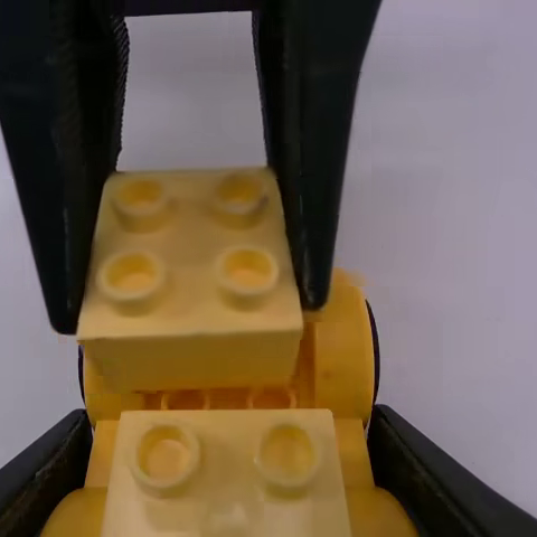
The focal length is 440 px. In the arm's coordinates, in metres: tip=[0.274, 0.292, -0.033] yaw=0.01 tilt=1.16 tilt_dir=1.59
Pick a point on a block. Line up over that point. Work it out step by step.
Block: pixel (195, 472)
Where the gripper would land: (232, 434)
Error right in the image ~ -0.004 m
Error up in the image ~ -0.018 m
Image right, in the arm's axes = (cos(yaw), sin(yaw)) = (cos(0.01), sin(0.01)) = (1.000, 0.010)
Image up, in the arm's axes = (-sin(yaw), cos(yaw)) = (-0.010, 1.000)
Move = error right * image right + error up * image up = -0.004 * (1.000, 0.010) + (-0.018) * (-0.010, 1.000) = (-0.004, -0.018) m
Target = tip + move = (0.274, 0.292) + (-0.004, -0.018) = (0.270, 0.274) m
Length of the move = sqrt((-0.004)**2 + (-0.018)**2) = 0.018 m
Already lined up (within 0.02 m)? 0.018 < 0.02, so yes
